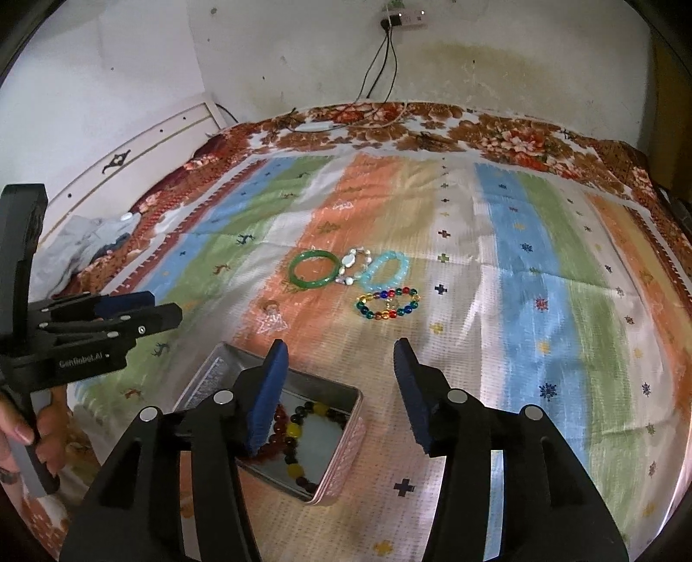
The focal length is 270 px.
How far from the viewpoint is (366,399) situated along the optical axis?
0.234m

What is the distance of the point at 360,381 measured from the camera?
0.250 meters

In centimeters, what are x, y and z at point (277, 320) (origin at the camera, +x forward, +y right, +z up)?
(31.7, -8.2, -4.6)

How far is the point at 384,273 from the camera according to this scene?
349 millimetres

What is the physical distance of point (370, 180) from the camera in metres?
0.545

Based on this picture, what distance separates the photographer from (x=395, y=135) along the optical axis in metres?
0.740

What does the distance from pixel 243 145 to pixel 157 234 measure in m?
0.537

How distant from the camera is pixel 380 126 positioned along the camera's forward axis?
787 millimetres

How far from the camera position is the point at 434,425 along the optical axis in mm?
68

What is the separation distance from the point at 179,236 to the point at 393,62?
929 mm

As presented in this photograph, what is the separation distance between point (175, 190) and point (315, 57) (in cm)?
74.4

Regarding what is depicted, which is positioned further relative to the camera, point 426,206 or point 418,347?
point 426,206

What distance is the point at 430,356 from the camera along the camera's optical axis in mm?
259

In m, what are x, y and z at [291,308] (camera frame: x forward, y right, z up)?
(0.328, -0.067, -0.032)

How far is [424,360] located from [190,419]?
0.235 metres

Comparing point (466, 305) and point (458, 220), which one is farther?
point (458, 220)

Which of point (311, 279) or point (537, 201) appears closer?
point (311, 279)

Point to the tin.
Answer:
[346, 428]
